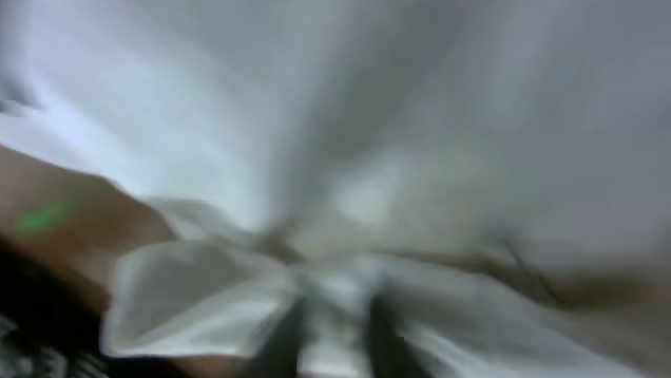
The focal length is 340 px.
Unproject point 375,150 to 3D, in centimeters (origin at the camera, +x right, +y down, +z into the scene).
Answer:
(1.2, -1.2, 10.7)

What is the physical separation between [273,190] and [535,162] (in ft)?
0.268

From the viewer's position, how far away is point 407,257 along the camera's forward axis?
0.119 metres

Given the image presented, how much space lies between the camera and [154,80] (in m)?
0.113

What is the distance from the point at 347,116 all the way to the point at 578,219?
0.074 m

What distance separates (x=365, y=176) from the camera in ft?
0.365

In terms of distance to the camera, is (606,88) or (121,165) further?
(121,165)

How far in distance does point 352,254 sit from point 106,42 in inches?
4.27

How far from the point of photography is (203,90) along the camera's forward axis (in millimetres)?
110

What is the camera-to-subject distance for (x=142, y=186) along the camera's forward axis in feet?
0.435

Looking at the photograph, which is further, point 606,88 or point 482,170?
point 482,170

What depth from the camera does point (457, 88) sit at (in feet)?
0.298

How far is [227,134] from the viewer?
11.6cm

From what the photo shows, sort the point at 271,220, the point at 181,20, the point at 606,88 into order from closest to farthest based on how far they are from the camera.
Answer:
1. the point at 606,88
2. the point at 181,20
3. the point at 271,220

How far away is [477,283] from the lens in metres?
0.113

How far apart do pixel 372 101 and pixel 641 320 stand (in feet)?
0.343

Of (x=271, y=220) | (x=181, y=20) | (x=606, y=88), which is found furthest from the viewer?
(x=271, y=220)

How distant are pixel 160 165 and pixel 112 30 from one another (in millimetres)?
47

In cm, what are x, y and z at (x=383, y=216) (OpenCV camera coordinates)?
(1.6, 0.9, 11.5)

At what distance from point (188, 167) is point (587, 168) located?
0.126m

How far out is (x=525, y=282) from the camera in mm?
112

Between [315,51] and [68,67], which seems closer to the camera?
[315,51]

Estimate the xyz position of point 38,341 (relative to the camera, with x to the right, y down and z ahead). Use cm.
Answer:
(-19.6, 10.1, 22.4)
